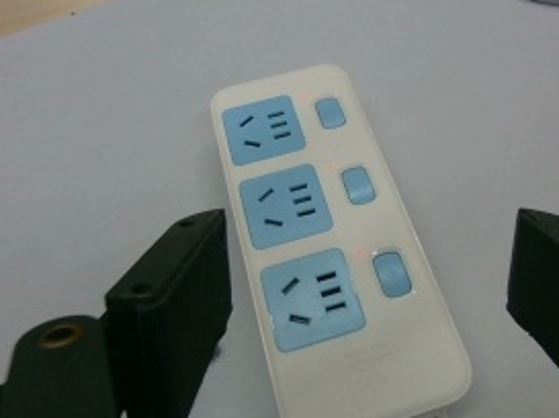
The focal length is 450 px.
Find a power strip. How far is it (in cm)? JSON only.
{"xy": [367, 357], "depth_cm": 16.1}
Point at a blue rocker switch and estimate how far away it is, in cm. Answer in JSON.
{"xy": [388, 263], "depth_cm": 17.8}
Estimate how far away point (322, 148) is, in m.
0.204
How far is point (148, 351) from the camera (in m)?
0.068
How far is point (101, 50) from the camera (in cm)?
27.7
